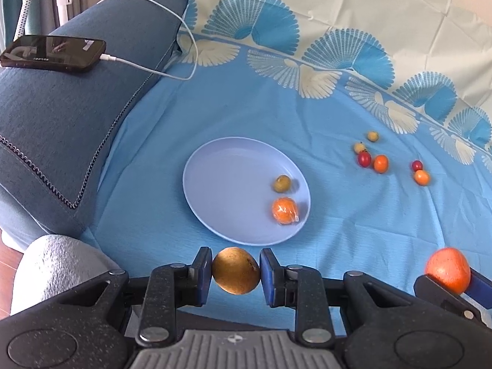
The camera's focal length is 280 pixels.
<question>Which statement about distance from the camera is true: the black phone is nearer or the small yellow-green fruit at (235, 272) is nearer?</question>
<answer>The small yellow-green fruit is nearer.</answer>
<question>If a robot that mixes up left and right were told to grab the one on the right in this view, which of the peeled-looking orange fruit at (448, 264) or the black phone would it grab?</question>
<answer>The black phone.</answer>
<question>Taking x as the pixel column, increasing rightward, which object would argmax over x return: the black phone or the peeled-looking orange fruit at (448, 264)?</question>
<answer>The peeled-looking orange fruit.</answer>
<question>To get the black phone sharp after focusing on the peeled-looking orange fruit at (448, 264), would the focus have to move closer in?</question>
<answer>No.</answer>
